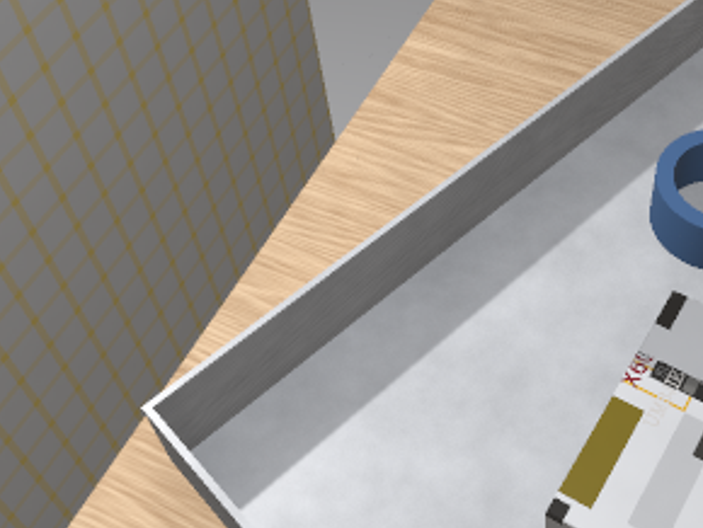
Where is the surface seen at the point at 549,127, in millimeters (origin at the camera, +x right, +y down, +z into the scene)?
(153, -106, 796)

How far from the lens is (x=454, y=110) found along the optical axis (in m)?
0.893

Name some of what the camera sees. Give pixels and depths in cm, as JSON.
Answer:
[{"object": "box", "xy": [675, 458], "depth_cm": 61.4}]

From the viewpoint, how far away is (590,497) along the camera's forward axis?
1.995 feet

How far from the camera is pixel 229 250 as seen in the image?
1.501m

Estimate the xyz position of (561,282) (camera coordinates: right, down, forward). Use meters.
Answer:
(0.156, 0.014, 0.773)

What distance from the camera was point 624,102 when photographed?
0.859 meters

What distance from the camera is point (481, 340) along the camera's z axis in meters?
0.753

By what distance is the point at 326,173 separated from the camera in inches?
34.17

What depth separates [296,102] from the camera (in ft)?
5.029

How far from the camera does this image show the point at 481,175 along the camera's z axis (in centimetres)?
77.1
